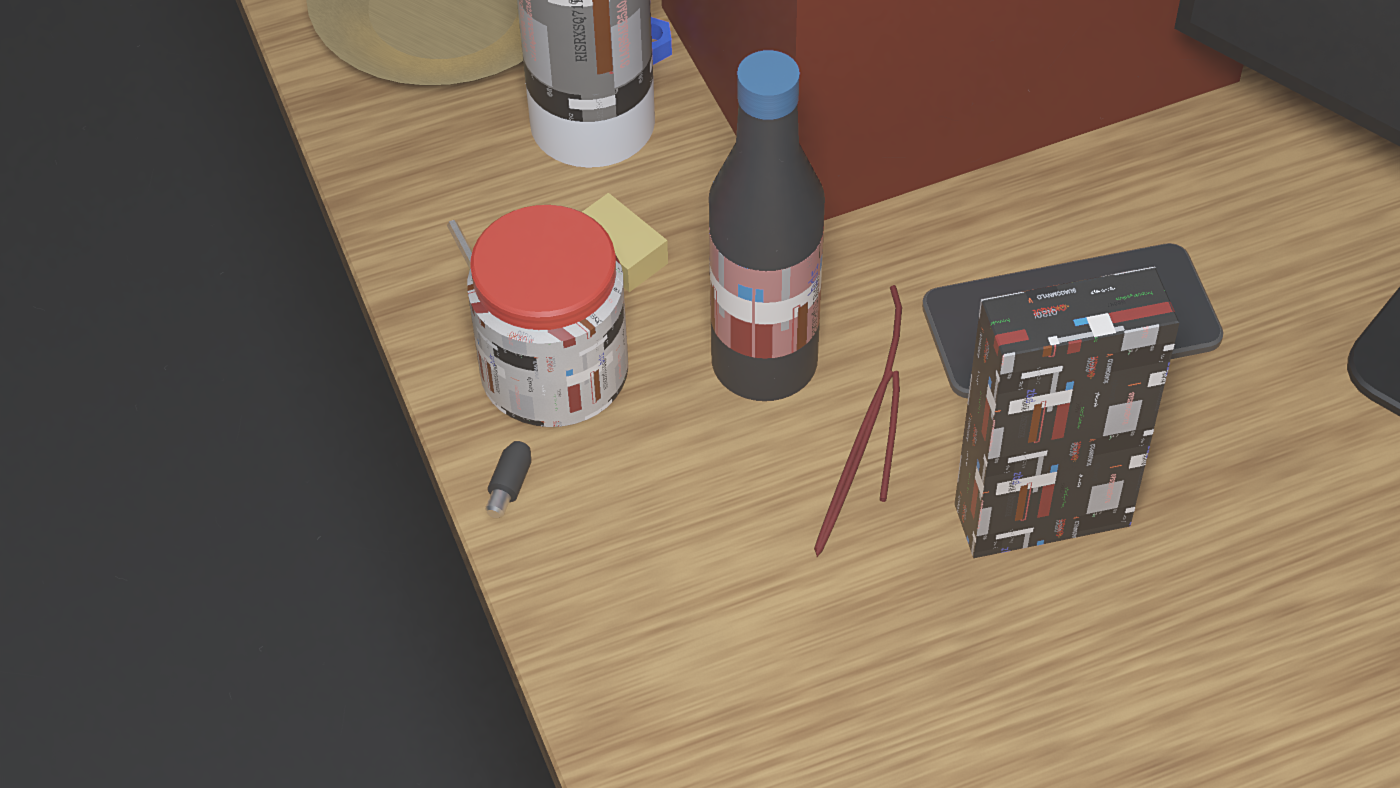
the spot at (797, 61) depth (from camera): 1.3 m.
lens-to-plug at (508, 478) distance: 1.3 m.
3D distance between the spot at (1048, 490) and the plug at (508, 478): 0.3 m.
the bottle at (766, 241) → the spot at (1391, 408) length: 0.4 m.
